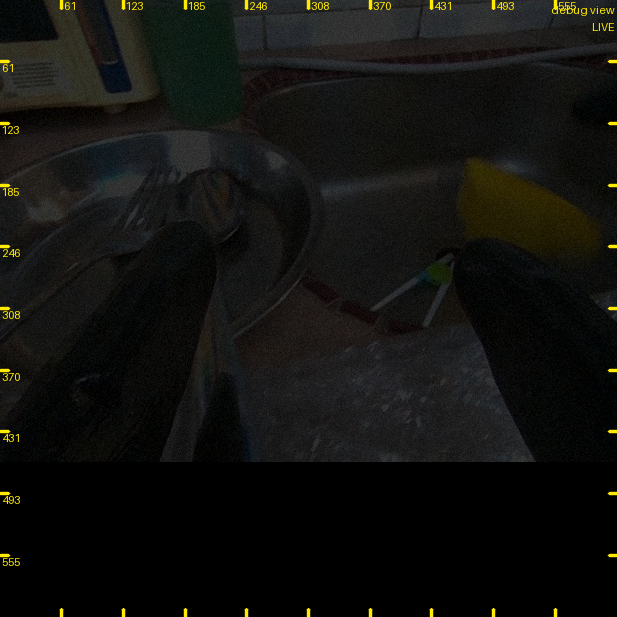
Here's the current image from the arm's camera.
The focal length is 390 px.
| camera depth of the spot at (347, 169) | 46.5 centimetres |
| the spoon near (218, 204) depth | 19.9 centimetres |
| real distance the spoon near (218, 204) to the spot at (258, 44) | 31.2 centimetres |
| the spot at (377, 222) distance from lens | 44.6 centimetres |
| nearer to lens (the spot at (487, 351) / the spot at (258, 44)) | The spot at (487, 351) |
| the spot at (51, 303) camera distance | 16.2 centimetres |
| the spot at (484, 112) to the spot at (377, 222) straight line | 18.7 centimetres |
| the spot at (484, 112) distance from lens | 46.1 centimetres |
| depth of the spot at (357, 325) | 15.8 centimetres |
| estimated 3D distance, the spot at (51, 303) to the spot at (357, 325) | 12.8 centimetres |
